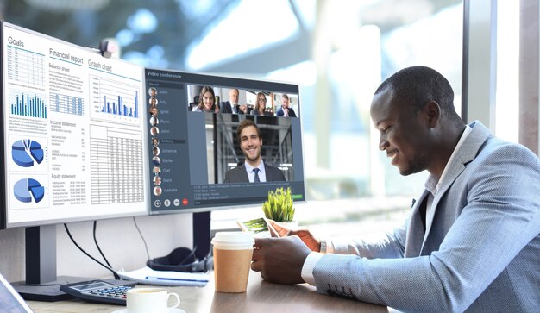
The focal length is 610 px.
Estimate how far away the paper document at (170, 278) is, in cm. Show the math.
Opposite edges: (117, 273), (210, 280)
Actual span: about 21.0 cm
Span in the image = sqrt((210 - 117)^2 + (280 - 273)^2) = 93 px
Depth = focal length * actual span / span in the image = 610 * 21.0 / 93 = 137.7 cm
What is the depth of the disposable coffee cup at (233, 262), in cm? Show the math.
Opposite edges: (233, 231), (233, 293)
Actual span: about 11.7 cm
Span in the image = 293 - 231 = 62 px
Depth = focal length * actual span / span in the image = 610 * 11.7 / 62 = 115.1 cm
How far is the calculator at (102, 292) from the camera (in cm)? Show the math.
Opposite edges: (59, 287), (125, 293)
Actual span: about 12.4 cm
Span in the image = sqrt((125 - 59)^2 + (293 - 287)^2) = 66 px
Depth = focal length * actual span / span in the image = 610 * 12.4 / 66 = 114.6 cm
